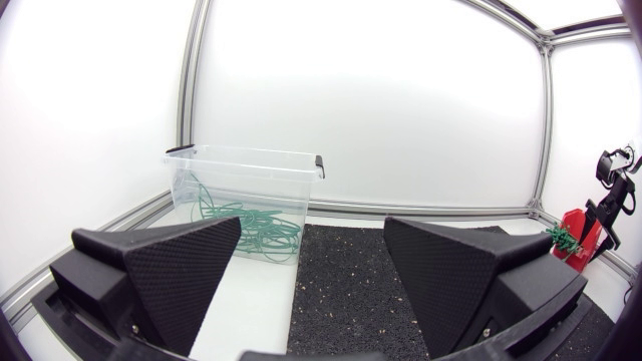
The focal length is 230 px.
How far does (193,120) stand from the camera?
61.0 centimetres

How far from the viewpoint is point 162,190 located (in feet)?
1.727

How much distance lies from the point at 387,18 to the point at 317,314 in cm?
71.7

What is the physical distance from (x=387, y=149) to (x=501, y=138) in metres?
0.458

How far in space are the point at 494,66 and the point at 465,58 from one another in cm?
13.9

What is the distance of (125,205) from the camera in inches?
14.71

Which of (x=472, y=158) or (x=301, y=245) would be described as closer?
(x=301, y=245)

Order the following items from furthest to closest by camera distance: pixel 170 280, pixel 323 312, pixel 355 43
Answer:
pixel 355 43 → pixel 323 312 → pixel 170 280

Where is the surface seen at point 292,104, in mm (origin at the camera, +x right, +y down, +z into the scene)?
(-52, -159, 602)

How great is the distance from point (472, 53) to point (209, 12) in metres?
0.858

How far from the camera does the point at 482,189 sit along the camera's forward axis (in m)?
0.632

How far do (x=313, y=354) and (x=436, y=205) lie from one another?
0.618 m

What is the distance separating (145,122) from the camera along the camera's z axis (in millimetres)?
430

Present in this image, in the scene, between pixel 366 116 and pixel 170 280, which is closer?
pixel 170 280

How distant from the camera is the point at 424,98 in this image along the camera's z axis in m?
0.586

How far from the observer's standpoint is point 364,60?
1.876ft

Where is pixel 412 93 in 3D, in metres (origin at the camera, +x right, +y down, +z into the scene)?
(0.290, -0.200, 0.585)

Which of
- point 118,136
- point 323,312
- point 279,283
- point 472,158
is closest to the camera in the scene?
point 323,312

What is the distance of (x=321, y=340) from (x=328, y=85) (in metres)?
0.567

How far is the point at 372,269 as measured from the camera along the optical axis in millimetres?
354

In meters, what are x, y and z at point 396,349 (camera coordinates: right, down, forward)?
(0.098, 0.214, 0.182)

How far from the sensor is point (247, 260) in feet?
1.202

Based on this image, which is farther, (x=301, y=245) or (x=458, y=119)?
(x=458, y=119)
